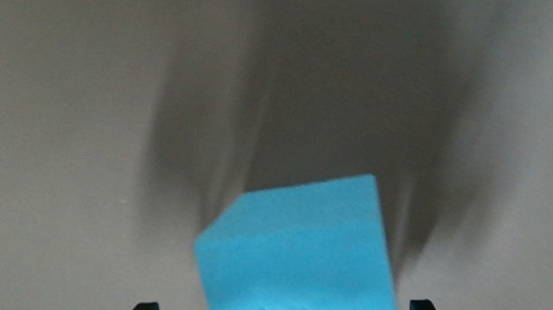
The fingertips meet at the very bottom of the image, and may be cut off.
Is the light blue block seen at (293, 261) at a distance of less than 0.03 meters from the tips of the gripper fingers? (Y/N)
N.
